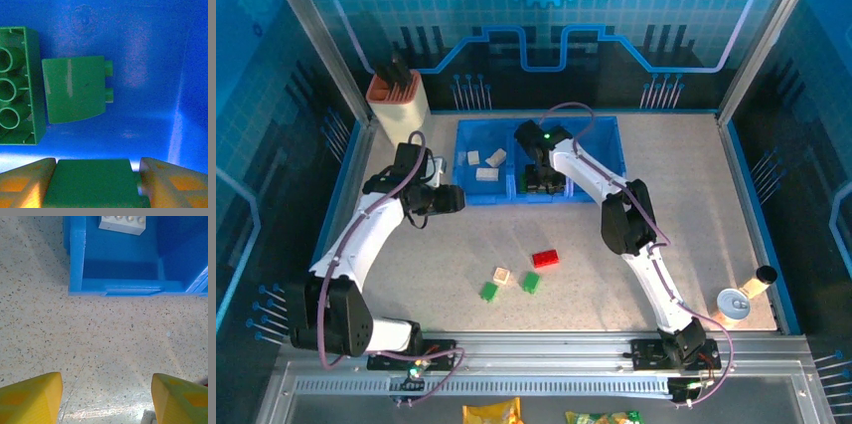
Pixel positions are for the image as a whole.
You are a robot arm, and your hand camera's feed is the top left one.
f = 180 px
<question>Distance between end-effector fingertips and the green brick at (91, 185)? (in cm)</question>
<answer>approx. 1.7 cm</answer>
